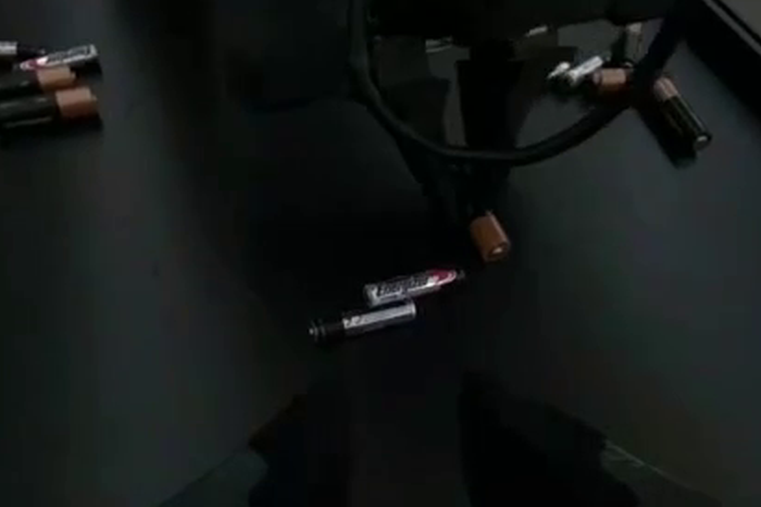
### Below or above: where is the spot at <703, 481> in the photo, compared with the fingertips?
In the photo, the spot at <703, 481> is below the fingertips.

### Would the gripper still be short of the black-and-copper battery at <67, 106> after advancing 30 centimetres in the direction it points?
No

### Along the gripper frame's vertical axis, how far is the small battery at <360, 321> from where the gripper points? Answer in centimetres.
In the gripper's frame, the vertical correction needed to align with the small battery at <360, 321> is 4.3 centimetres down.

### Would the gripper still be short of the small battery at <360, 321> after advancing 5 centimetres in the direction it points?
Yes

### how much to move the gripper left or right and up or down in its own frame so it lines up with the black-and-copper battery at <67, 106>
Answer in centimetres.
In the gripper's own frame, pointing the fingers straight at the black-and-copper battery at <67, 106> calls for a shift of 14.5 centimetres to the left and 3.5 centimetres up.

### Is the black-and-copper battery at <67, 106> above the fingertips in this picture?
Yes.

